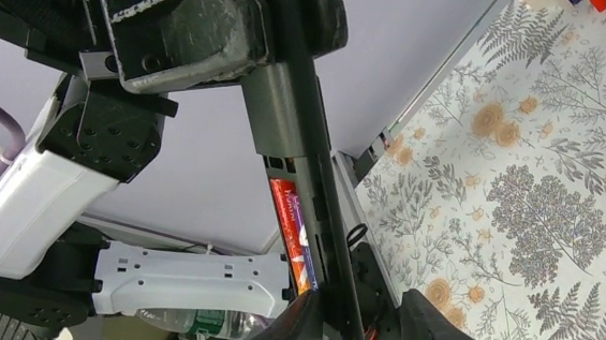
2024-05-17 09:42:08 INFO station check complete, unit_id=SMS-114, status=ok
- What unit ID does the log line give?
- SMS-114
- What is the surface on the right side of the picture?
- It is a pale surface printed with ferns, leafy sprigs and orange-brown flowers.
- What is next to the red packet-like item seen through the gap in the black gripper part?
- A purple item is next to the red one.
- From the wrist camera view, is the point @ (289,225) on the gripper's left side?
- yep
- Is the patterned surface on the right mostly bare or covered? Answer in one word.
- Bare
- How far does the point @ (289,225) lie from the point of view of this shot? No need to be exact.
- Approximately 14 centimetres.
